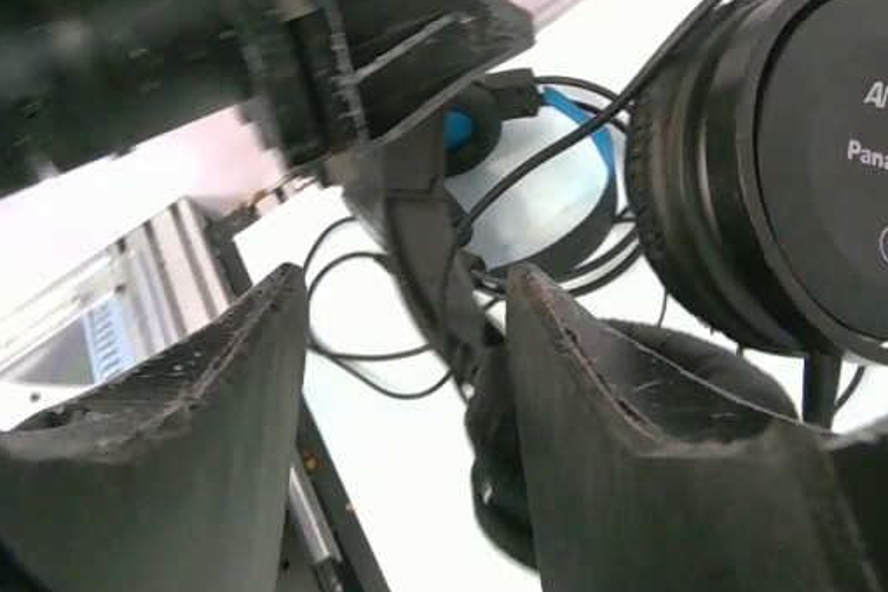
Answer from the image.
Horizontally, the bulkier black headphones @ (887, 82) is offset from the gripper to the right.
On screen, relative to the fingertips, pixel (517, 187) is higher.
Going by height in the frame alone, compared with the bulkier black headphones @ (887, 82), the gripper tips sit lower.
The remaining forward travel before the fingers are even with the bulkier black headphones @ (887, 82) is 0.029 m.
